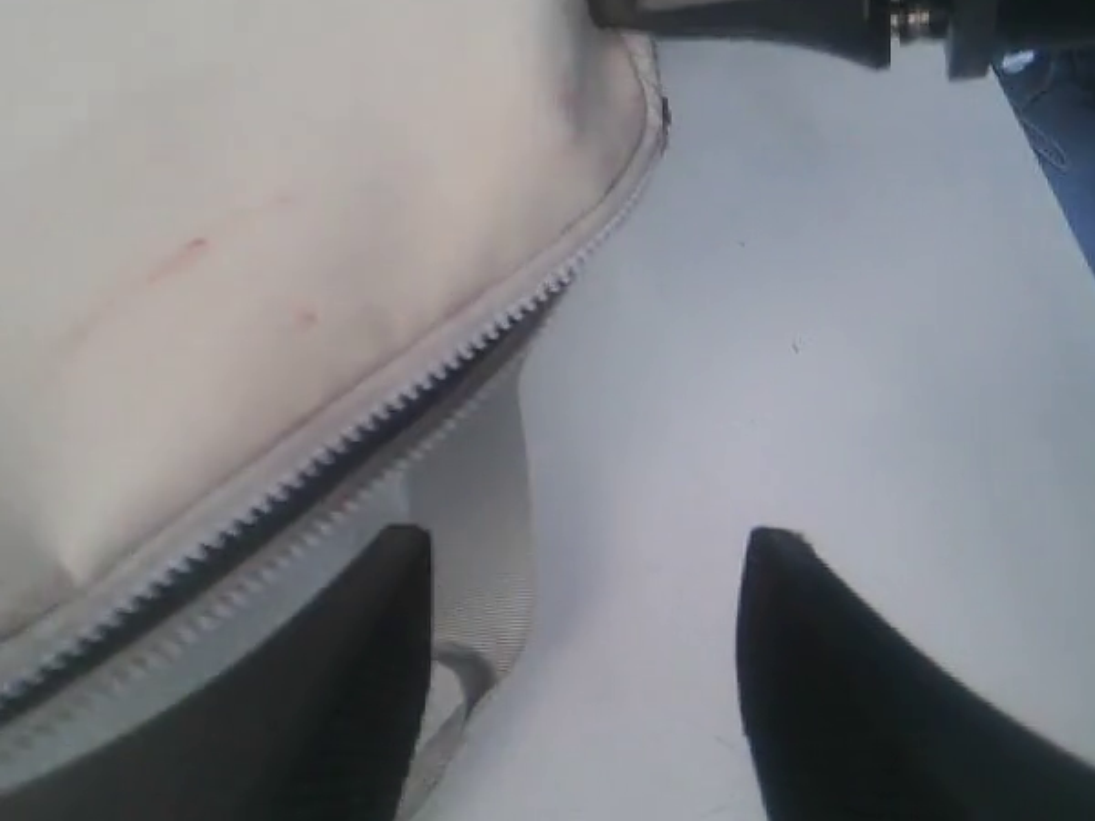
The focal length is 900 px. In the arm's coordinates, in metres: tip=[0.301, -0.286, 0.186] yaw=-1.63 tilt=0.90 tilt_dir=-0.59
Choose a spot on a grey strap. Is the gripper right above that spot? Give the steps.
Grey strap: at (477, 568)
Where the gripper would land: (250, 649)
Gap right in the image ≈ 0.069 m
Gap up in the image ≈ 0.027 m
Image right, in the arm's axes = (cos(yaw), sin(yaw)) = (cos(-1.63), sin(-1.63)) = (-0.059, -0.998)
Image up, in the arm's axes = (-sin(yaw), cos(yaw)) = (0.998, -0.059)
Move = gap right · image right + gap up · image up = 0.069 · (-0.059, -0.998) + 0.027 · (0.998, -0.059) = (0.023, -0.070) m
Goal = tip + move = (0.301, -0.286) + (0.023, -0.070) = (0.324, -0.356) m
Distance to move = √(0.023² + (-0.070)²) = 0.074 m
Lined up (within 0.02 m)? 0.074 ≥ 0.02, so no
